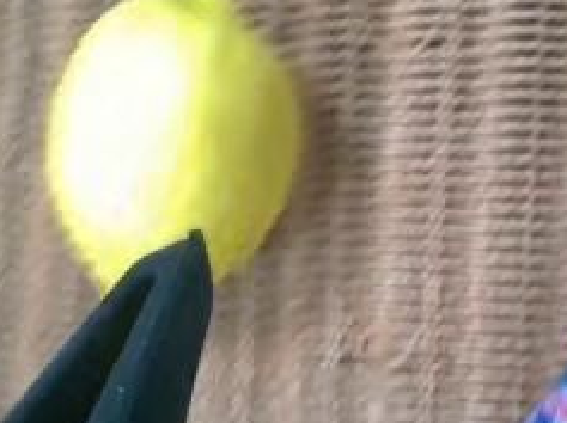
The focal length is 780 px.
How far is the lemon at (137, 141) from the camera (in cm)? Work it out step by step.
Physical size ≈ 6.9 cm
Edges: (44, 153), (301, 121)
Size in the image = √((301 - 44)² + (153 - 121)²) = 259 px
Distance = focal length · physical size / size in the image = 780 · 6.9 / 259 = 20.8 cm
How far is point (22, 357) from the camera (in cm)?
25.4
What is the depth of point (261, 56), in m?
0.213
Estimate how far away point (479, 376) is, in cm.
24.2
